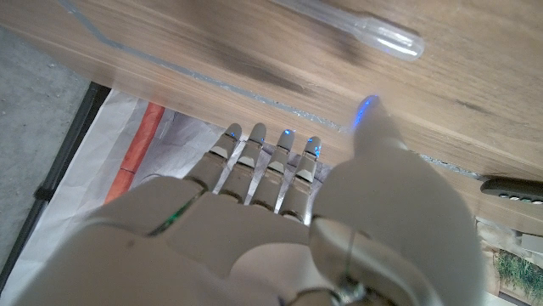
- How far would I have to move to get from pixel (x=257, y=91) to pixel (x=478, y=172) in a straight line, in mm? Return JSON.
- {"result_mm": 329}
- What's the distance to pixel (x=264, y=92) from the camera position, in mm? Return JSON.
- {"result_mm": 239}
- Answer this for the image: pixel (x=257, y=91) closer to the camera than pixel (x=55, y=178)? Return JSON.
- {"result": true}
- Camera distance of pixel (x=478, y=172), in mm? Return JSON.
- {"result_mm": 271}
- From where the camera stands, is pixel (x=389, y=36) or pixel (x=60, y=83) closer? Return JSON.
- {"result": "pixel (x=389, y=36)"}
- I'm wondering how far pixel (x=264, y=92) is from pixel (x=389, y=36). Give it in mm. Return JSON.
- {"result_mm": 147}
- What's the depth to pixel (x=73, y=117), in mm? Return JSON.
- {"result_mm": 471}
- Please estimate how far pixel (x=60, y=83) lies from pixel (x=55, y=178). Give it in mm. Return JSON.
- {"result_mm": 204}
